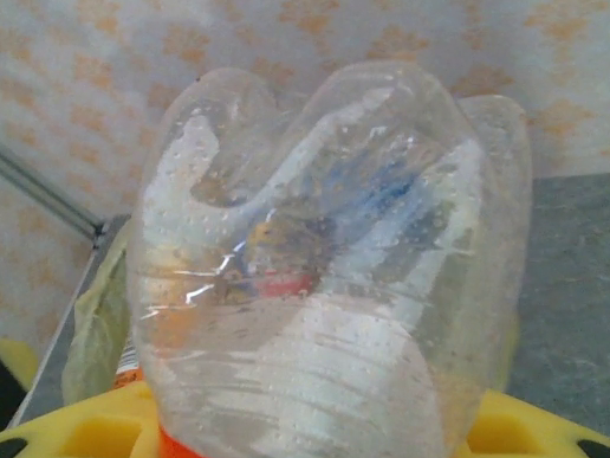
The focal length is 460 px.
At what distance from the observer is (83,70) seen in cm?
54.4

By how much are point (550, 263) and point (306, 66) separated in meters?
0.34

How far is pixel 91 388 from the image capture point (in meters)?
0.30

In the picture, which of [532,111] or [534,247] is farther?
[534,247]

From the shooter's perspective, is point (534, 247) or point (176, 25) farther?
point (534, 247)

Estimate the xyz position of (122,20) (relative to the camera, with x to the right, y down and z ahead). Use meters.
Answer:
(-0.192, -0.218, 0.472)

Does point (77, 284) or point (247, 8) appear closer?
point (247, 8)

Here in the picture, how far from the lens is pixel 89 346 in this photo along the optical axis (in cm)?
31.3

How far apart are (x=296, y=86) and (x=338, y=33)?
8.6cm

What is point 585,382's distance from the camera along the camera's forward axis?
0.43m

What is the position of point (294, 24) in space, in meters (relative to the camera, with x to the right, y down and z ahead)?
(-0.010, -0.198, 0.440)

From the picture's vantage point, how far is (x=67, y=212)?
82.4 cm

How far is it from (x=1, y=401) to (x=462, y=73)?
0.45 meters

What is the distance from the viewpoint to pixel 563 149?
515 mm

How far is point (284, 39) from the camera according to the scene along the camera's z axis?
0.46 meters

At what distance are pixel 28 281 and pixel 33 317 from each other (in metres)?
0.06

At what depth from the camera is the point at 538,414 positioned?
0.07 metres

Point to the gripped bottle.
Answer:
(306, 289)
